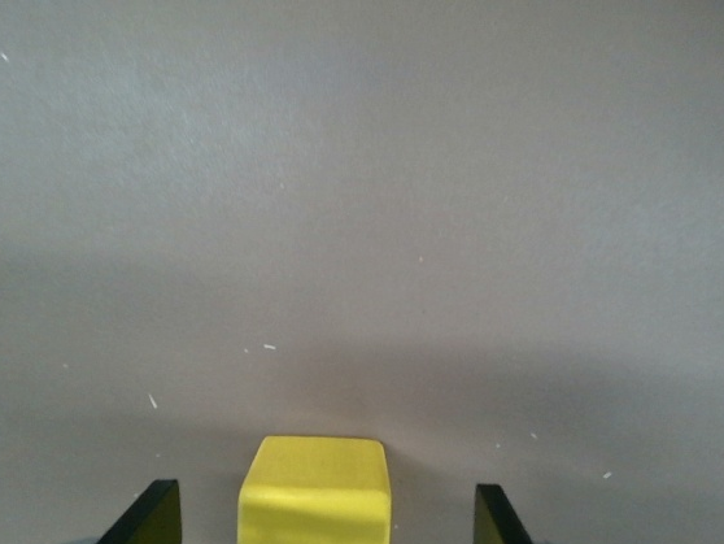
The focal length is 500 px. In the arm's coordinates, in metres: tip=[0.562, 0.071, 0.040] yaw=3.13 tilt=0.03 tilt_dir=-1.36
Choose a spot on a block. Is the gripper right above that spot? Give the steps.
Block: at (314, 500)
Going straight down, the gripper lands at: (332, 494)
Gap right in the picture ≈ -0.005 m
Gap up in the picture ≈ -0.001 m
Picture right, in the arm's axes = (cos(yaw), sin(yaw)) = (cos(3.13), sin(3.13)) = (-1.000, 0.012)
Picture up, in the arm's axes = (-sin(yaw), cos(yaw)) = (-0.012, -1.000)
Move = gap right × picture right + gap up × picture up = -0.005 × (-1.000, 0.012) + (-0.001) × (-0.012, -1.000) = (0.005, 0.001) m
Target = tip + move = (0.562, 0.071) + (0.005, 0.001) = (0.567, 0.072) m
Length of the move = √(0.005² + 0.001²) = 0.005 m
Lined up (within 0.02 m)? 0.005 < 0.02, so yes
